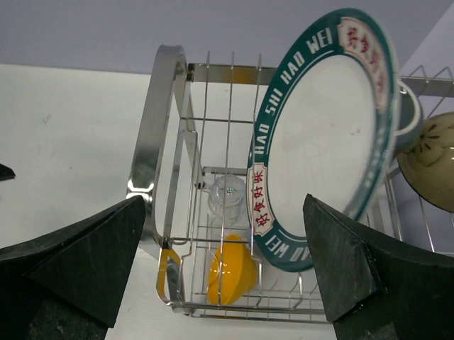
distance, fingertips to the beige bowl at (426, 162):
22.9cm.
